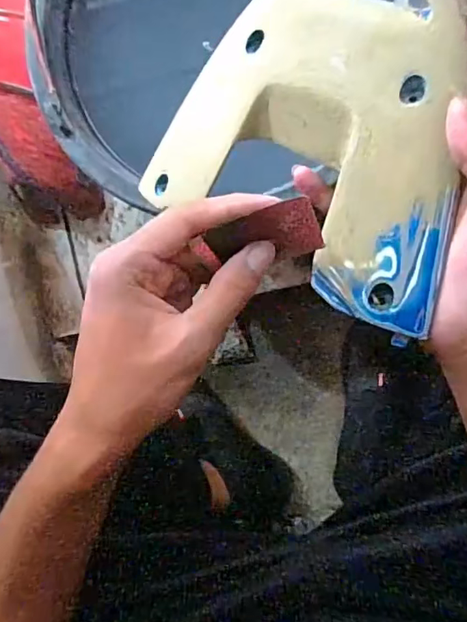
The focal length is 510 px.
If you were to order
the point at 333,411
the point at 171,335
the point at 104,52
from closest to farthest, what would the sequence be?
the point at 171,335 < the point at 104,52 < the point at 333,411

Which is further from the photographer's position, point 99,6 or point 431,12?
point 99,6

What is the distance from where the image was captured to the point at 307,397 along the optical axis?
2.333ft

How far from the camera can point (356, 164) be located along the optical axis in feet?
0.88

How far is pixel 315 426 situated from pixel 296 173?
488mm

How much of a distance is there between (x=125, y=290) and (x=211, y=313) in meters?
0.04

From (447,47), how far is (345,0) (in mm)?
60

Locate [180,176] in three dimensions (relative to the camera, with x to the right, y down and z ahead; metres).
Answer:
(-0.034, -0.087, 0.331)

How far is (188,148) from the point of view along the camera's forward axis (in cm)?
32.6

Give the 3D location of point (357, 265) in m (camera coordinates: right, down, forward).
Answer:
(0.066, -0.024, 0.273)

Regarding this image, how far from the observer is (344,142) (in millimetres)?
275

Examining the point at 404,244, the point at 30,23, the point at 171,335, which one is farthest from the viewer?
the point at 30,23

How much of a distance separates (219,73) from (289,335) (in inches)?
17.41

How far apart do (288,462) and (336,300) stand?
484 millimetres

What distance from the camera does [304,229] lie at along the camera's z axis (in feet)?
0.80

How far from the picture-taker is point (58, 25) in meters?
0.44

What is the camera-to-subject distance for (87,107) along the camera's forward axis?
1.581 feet

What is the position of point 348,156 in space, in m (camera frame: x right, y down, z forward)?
(0.061, -0.081, 0.270)

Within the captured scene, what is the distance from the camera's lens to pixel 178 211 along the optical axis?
0.23 m

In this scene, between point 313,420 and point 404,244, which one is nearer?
point 404,244

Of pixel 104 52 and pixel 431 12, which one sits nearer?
pixel 431 12

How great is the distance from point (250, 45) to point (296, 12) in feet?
0.11

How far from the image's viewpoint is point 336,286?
0.916 ft
